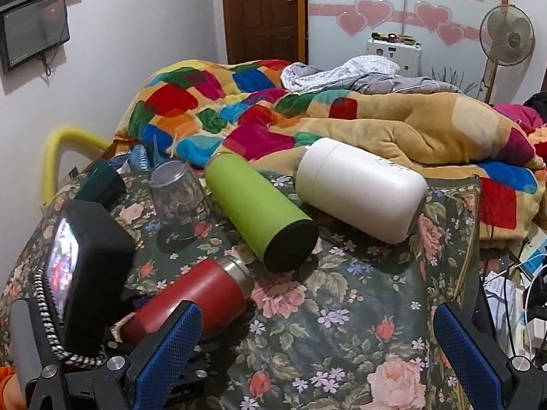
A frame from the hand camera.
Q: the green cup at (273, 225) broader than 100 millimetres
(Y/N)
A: N.
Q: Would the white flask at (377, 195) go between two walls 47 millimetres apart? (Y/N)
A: N.
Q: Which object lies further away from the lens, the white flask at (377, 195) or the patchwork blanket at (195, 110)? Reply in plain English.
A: Farther: the patchwork blanket
